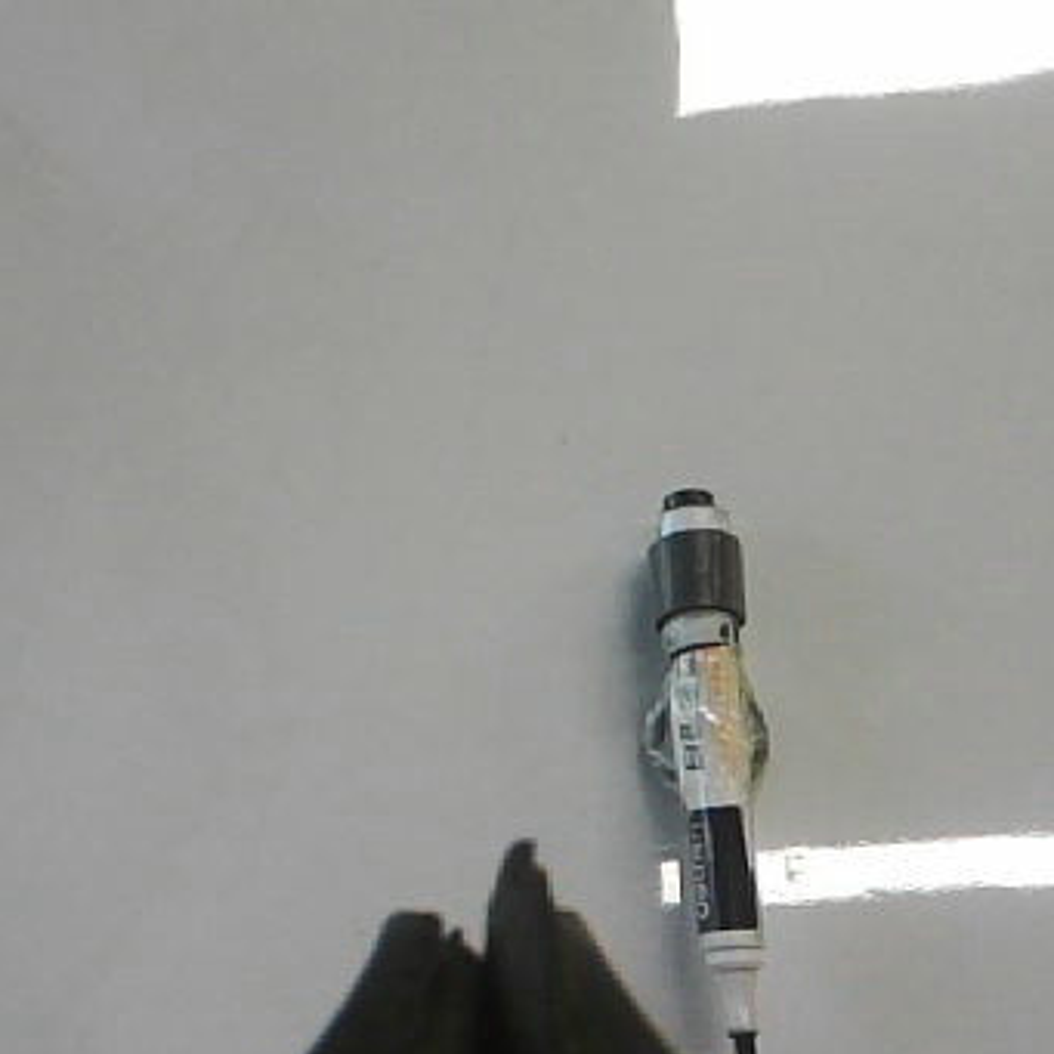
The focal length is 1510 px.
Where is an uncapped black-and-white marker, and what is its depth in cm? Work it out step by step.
Position in the image: (706, 777)
Opposite edges: (704, 489), (704, 965)
Apparent size = 965 - 489 = 476 px
Actual size ≈ 11.6 cm
Distance = focal length · actual size / apparent size = 1510 · 11.6 / 476 = 36.8 cm
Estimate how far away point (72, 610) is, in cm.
39.7
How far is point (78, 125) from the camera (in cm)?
42.4
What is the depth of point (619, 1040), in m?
0.099
